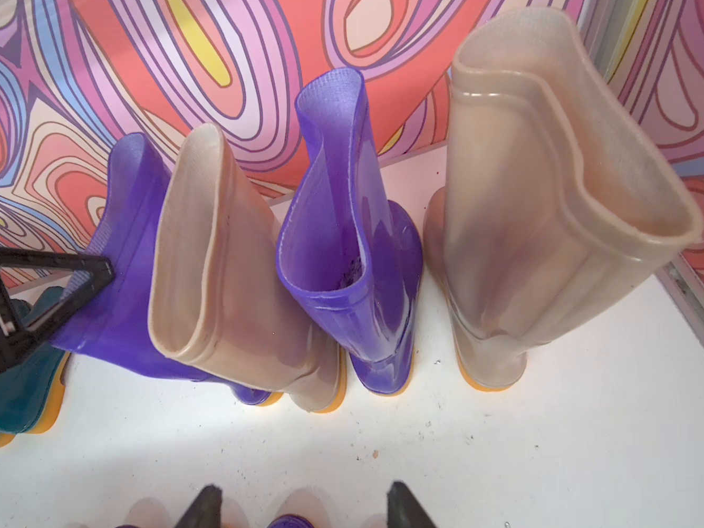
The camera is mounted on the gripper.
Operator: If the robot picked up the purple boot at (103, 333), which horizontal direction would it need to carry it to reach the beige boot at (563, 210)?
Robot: Right.
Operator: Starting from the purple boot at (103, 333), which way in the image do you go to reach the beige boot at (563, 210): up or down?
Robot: Up.
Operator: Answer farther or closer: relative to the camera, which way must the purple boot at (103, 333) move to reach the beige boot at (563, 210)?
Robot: Closer.
